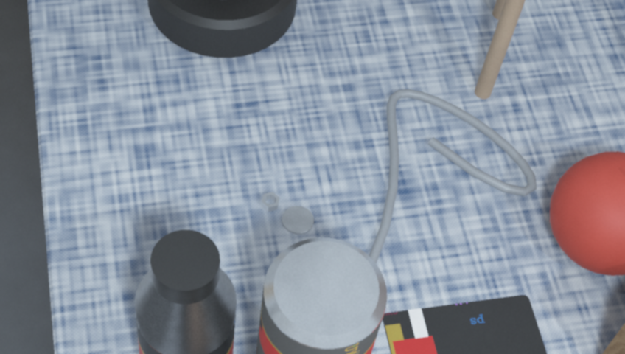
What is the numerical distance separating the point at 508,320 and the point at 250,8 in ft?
0.802

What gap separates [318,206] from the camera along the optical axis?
649mm

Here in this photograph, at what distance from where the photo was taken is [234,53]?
0.696 meters

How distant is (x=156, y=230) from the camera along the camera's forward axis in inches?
24.82

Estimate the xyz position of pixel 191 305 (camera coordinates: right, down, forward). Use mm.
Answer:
(-53, 56, 484)

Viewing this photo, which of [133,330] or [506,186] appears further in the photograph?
[506,186]

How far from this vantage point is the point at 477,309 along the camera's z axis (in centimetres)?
62.0

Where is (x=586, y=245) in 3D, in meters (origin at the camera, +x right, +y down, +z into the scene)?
(0.149, 0.037, 0.603)

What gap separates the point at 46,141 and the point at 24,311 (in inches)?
37.62

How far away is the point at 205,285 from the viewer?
473 millimetres

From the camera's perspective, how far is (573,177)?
61.3 centimetres

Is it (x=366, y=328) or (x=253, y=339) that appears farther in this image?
(x=253, y=339)

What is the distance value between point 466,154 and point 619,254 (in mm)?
122

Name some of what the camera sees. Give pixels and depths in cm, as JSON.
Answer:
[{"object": "bottle", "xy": [186, 299], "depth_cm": 47.6}]

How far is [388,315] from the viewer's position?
0.613m

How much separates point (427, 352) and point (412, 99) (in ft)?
0.569

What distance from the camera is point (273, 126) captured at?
67.8 centimetres

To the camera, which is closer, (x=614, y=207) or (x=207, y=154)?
(x=614, y=207)
